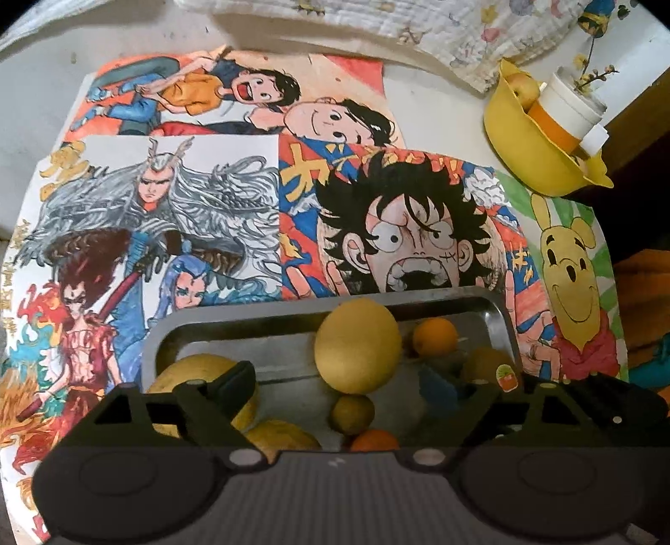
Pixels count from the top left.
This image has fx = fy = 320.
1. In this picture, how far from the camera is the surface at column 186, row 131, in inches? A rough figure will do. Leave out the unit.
10
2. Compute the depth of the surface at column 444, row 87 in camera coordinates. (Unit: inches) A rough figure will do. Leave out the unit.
15
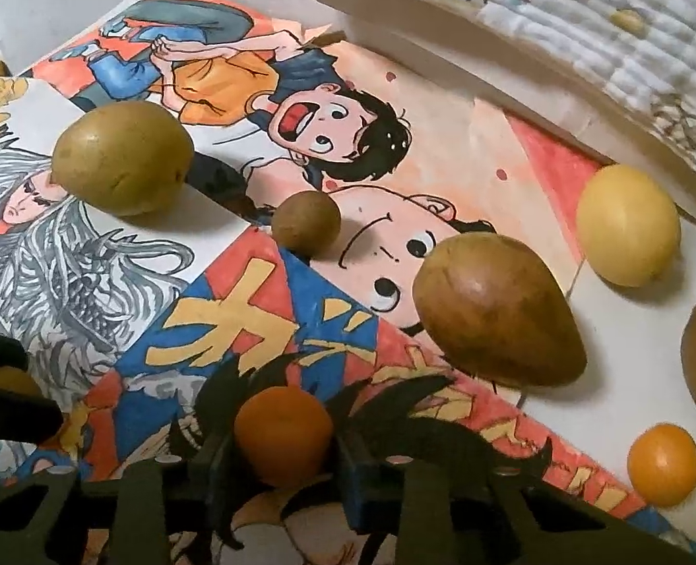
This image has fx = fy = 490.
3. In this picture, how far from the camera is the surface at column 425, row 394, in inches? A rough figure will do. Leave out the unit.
7
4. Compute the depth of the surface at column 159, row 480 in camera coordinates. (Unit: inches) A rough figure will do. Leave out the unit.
3
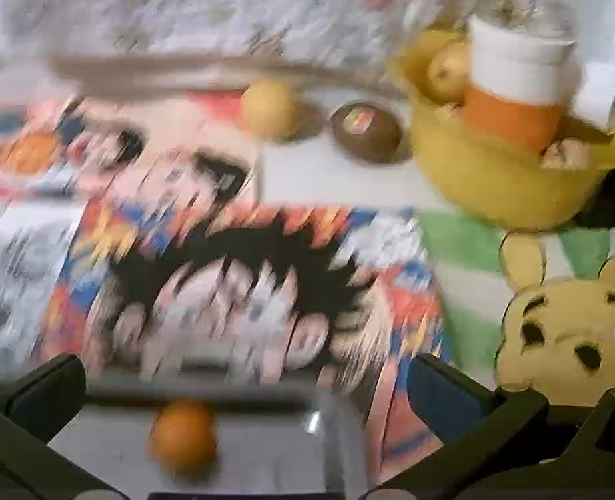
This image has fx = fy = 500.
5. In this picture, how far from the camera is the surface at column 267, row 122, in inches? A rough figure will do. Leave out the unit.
17
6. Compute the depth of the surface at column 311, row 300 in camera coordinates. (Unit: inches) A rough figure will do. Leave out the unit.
13
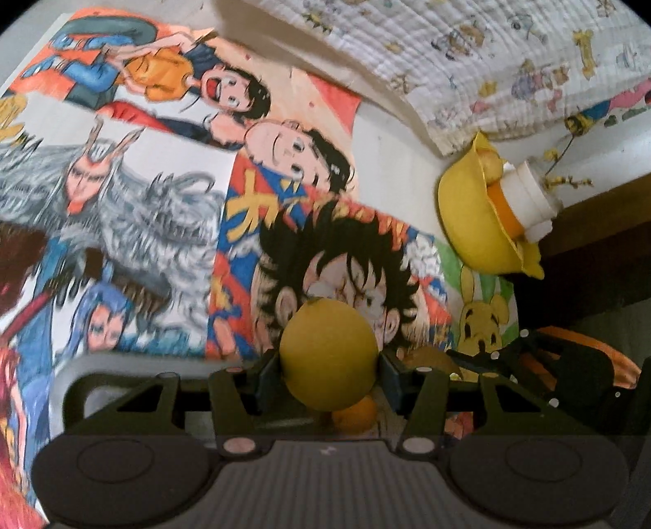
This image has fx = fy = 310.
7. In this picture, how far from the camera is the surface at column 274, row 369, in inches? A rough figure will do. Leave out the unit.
5
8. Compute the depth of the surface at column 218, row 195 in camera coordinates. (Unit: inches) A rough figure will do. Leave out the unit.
9
